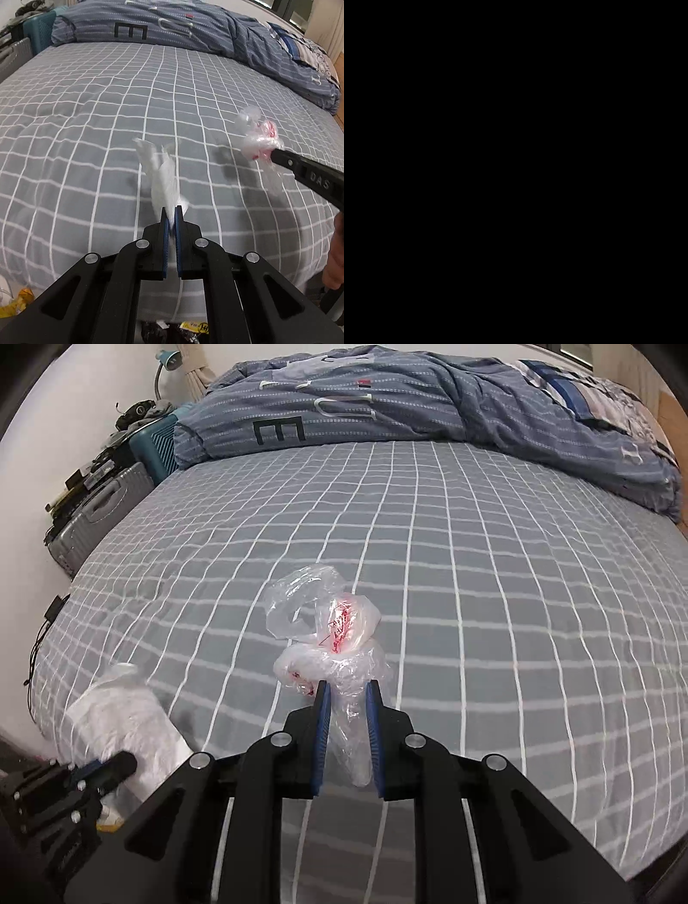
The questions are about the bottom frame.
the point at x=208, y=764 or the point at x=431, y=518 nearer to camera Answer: point at x=208, y=764
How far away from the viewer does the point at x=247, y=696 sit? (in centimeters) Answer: 20.2
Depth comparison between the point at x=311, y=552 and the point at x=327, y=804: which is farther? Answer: point at x=311, y=552
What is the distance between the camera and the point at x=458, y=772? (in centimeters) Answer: 6.4
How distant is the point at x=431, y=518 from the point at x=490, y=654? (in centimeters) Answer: 21.4
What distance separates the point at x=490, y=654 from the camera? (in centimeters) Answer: 19.8
